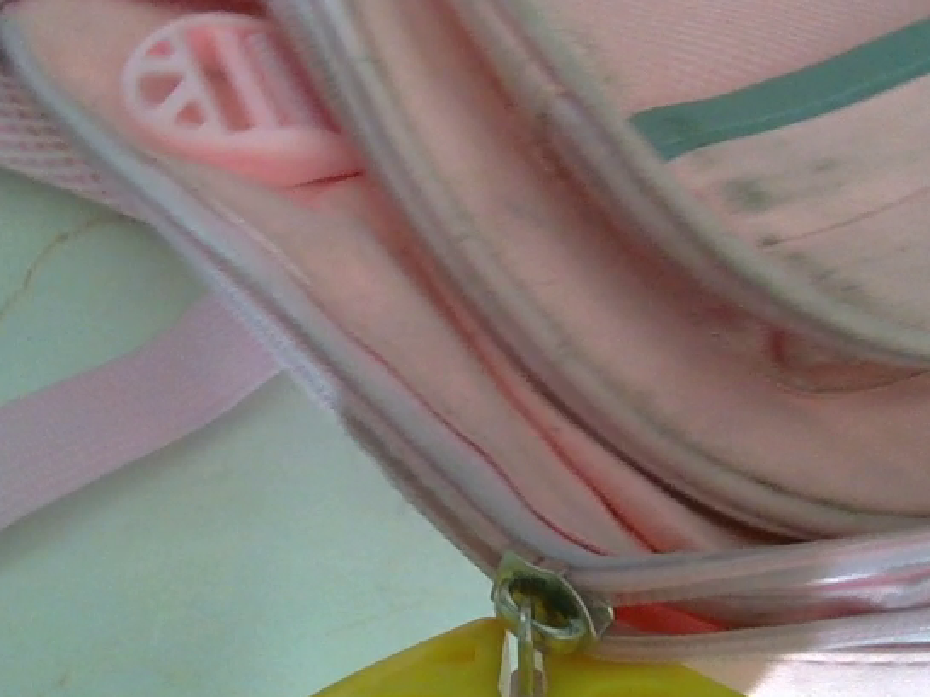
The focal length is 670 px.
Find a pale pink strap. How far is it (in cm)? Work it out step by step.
Location: (58, 438)
Opposite edges: (79, 377), (125, 464)
Size in pixels = √((125 − 79)² + (464 − 377)²) = 98 px
True size ≈ 2.3 cm
Depth = focal length × true size / size in pixels = 670 × 2.3 / 98 = 15.7 cm
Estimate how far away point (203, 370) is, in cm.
16.6
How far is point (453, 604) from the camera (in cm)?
18.1
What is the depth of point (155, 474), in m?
0.161
